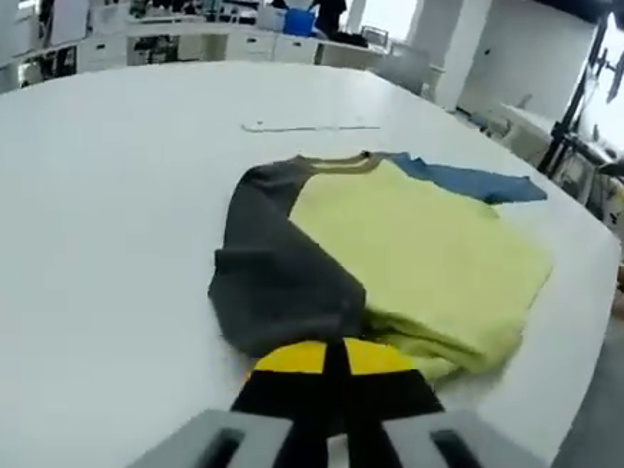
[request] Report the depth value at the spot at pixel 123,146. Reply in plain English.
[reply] The depth is 0.377 metres.
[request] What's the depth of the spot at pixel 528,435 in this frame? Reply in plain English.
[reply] Depth: 0.155 metres.
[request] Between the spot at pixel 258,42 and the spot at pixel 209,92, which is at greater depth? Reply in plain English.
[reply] The spot at pixel 258,42 is further.
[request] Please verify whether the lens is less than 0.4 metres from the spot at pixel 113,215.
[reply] yep
